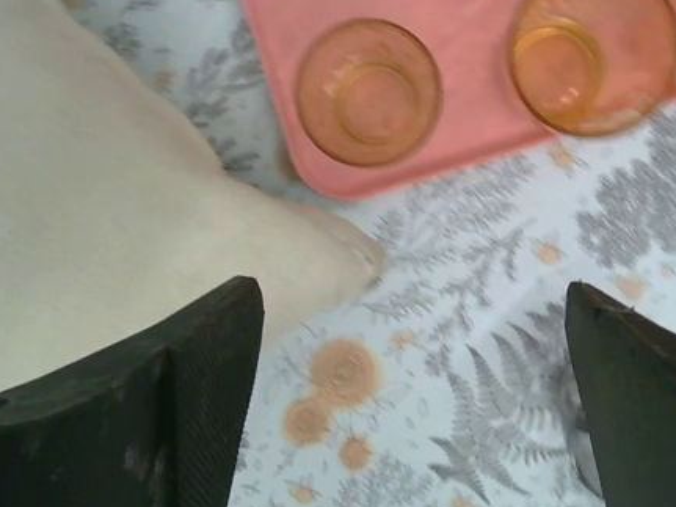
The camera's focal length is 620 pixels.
Question: To move the pillow located at (76, 212) to the centre of the picture, should it be slid right or left?
Answer: right

Question: If each half of the frame held a separate inventory, which half's inventory, right or left, would contain the pillow located at (76, 212)?
Answer: left

